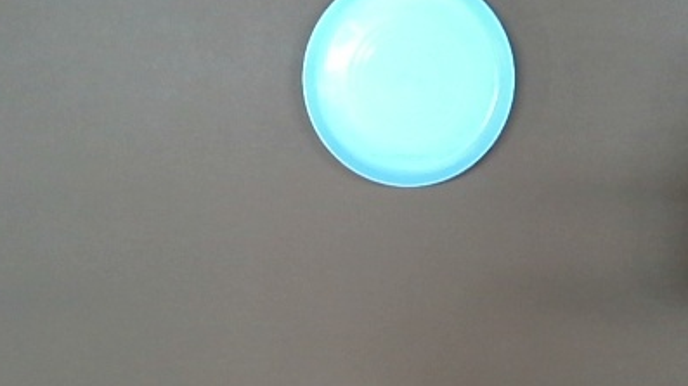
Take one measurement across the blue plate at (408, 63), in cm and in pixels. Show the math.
Physical span ≈ 18.4 cm
Edge pixels: (304, 78), (513, 78)
Span in the image = 513 - 304 = 209 px
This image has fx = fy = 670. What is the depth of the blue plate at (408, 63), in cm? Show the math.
Distance = focal length * physical span / span in the image = 670 * 18.4 / 209 = 59.0 cm
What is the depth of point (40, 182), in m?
0.63
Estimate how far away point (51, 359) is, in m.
0.67
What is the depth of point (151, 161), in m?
0.62
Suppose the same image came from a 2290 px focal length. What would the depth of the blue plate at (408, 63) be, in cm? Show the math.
Distance = focal length * physical span / span in the image = 2290 * 18.4 / 209 = 201.6 cm
